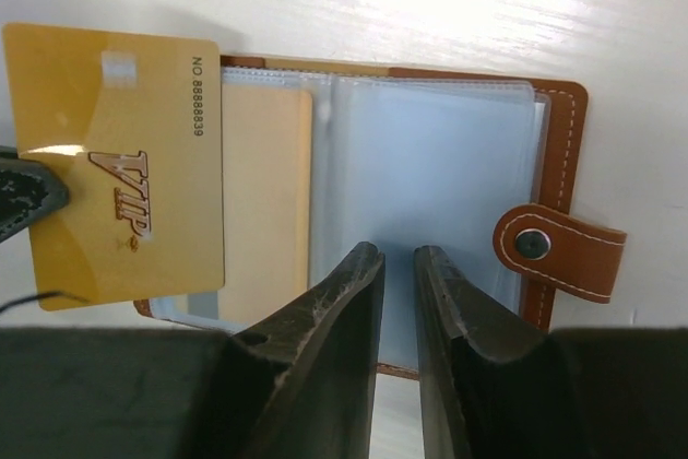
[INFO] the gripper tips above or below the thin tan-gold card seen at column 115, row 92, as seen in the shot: Below.
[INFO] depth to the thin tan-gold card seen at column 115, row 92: 142 millimetres.
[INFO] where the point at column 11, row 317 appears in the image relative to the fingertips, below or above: Below.
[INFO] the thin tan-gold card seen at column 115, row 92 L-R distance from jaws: Left: 86 millimetres.
